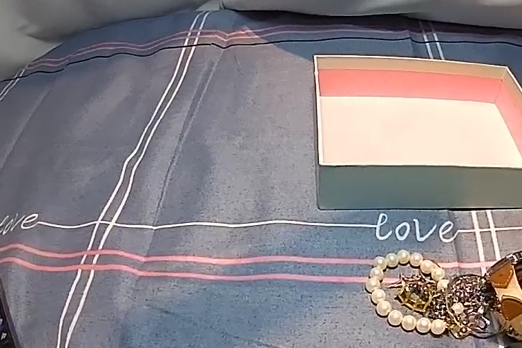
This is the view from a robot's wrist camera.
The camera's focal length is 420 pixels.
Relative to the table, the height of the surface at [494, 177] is 2.9 centimeters.
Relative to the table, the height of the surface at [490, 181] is 2.4 centimeters.
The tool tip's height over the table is 12.1 centimeters.
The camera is 24.5 centimeters above the table.
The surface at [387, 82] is 2.0 centimeters above the table.
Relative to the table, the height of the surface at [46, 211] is 0.0 centimeters.
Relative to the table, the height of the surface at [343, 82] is 2.1 centimeters.
